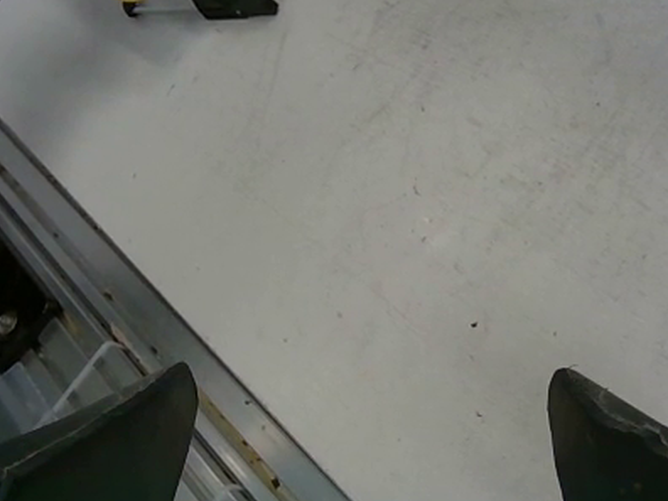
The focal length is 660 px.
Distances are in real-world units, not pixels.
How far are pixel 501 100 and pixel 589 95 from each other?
0.168ft

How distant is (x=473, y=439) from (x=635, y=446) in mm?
242

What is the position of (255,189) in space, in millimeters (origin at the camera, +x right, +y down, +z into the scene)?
(-52, -40, 461)

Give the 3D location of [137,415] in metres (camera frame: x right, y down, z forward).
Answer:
(-0.035, 0.030, 0.119)

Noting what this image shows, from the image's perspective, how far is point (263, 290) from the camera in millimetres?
424

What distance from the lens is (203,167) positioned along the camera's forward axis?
49.4 centimetres

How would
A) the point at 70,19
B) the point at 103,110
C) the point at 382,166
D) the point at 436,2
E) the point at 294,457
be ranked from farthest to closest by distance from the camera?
1. the point at 70,19
2. the point at 103,110
3. the point at 436,2
4. the point at 382,166
5. the point at 294,457

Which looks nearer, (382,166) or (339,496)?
(339,496)

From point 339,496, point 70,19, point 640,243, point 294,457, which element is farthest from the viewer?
point 70,19

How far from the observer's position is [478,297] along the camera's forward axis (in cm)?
35.1

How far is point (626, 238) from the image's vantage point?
0.325 meters

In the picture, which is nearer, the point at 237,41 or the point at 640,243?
the point at 640,243

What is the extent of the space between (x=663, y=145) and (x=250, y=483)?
29.5 cm

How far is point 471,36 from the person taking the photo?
0.423 meters

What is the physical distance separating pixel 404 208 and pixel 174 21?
0.982ft

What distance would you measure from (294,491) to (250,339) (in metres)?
0.098

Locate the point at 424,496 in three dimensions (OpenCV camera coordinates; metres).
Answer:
(0.046, 0.125, 0.323)

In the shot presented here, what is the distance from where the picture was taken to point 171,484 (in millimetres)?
135

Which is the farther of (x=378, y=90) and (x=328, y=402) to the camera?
(x=378, y=90)

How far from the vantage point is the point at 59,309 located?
0.515 metres

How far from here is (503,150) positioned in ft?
1.246

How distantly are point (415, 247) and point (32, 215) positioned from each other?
360 mm

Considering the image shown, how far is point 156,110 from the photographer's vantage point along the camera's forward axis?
21.50 inches
